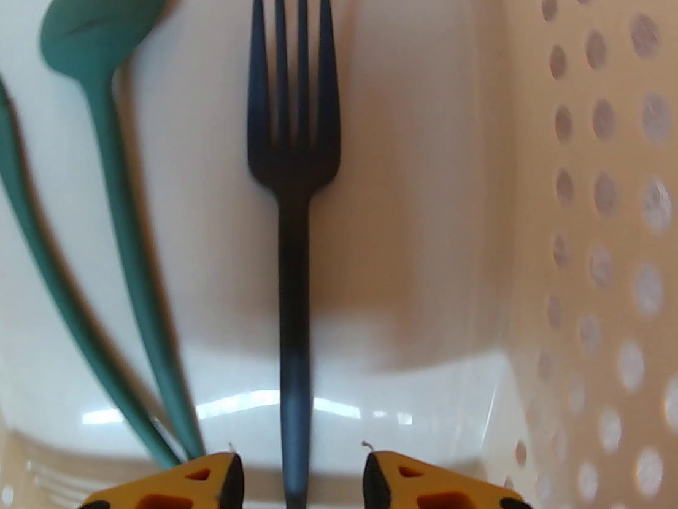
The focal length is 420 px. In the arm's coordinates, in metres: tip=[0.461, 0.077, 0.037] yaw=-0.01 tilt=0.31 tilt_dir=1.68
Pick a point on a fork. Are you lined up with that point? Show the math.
Fork: pixel (296, 164)
Going straight down, the gripper lands at: (306, 406)
Gap right in the image: about -0.002 m
Gap up in the image: about 0.068 m
Image right, in the arm's axes = (cos(yaw), sin(yaw)) = (cos(-0.01), sin(-0.01)) = (1.000, -0.010)
Image up, in the arm's axes = (-sin(yaw), cos(yaw)) = (0.010, 1.000)
Move = gap right * image right + gap up * image up = -0.002 * (1.000, -0.010) + 0.068 * (0.010, 1.000) = (-0.001, 0.068) m
Target = tip + move = (0.461, 0.077) + (-0.001, 0.068) = (0.460, 0.145) m
Distance to move = sqrt((-0.001)^2 + 0.068^2) = 0.068 m
Lined up (within 0.02 m)? 0.068 >= 0.02, so no
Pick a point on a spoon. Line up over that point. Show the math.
Spoon: pixel (105, 11)
Going straight down, the gripper lands at: (306, 406)
Gap right in the image: about -0.051 m
Gap up in the image: about 0.112 m
Image right, in the arm's axes = (cos(yaw), sin(yaw)) = (cos(-0.01), sin(-0.01)) = (1.000, -0.010)
Image up, in the arm's axes = (-sin(yaw), cos(yaw)) = (0.010, 1.000)
Move = gap right * image right + gap up * image up = -0.051 * (1.000, -0.010) + 0.112 * (0.010, 1.000) = (-0.050, 0.113) m
Target = tip + move = (0.461, 0.077) + (-0.050, 0.113) = (0.411, 0.190) m
Distance to move = sqrt((-0.050)^2 + 0.113^2) = 0.124 m
Lined up before the move (within 0.02 m)? 0.124 >= 0.02, so no
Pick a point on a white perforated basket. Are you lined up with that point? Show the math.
White perforated basket: pixel (497, 253)
Going straight down, the gripper lands at: (306, 406)
Gap right in the image: about 0.054 m
Gap up in the image: about 0.045 m
Image right, in the arm's axes = (cos(yaw), sin(yaw)) = (cos(-0.01), sin(-0.01)) = (1.000, -0.010)
Image up, in the arm's axes = (-sin(yaw), cos(yaw)) = (0.010, 1.000)
Move = gap right * image right + gap up * image up = 0.054 * (1.000, -0.010) + 0.045 * (0.010, 1.000) = (0.054, 0.044) m
Target = tip + move = (0.461, 0.077) + (0.054, 0.044) = (0.515, 0.121) m
Distance to move = sqrt(0.054^2 + 0.044^2) = 0.070 m
Lined up (within 0.02 m)? 0.070 >= 0.02, so no
